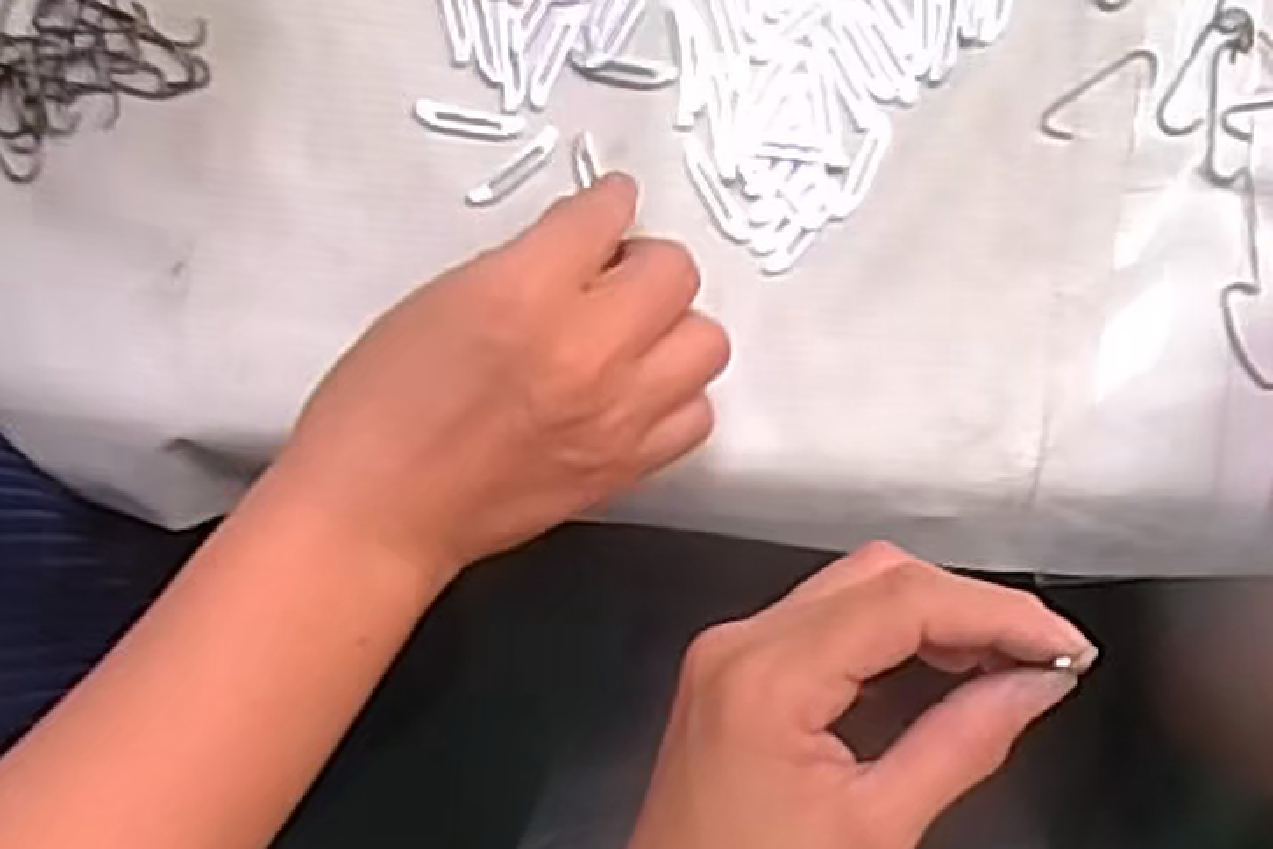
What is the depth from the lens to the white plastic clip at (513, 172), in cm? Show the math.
Opposite edges: (475, 206), (559, 132)
Actual span across the line of sight ≈ 3.6 cm
Span in pixels = √((559 − 475)² + (206 − 132)²) = 112 px
Focal length ≈ 1360 px
Depth = focal length × actual span ÷ span in pixels = 1360 × 3.6 ÷ 112 = 43.7 cm
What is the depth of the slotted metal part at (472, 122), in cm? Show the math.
Opposite edges: (413, 114), (534, 133)
Actual span across the line of sight ≈ 3.9 cm
Span in pixels = √((534 − 413)² + (133 − 114)²) = 122 px
Depth = focal length × actual span ÷ span in pixels = 1360 × 3.9 ÷ 122 = 43.5 cm
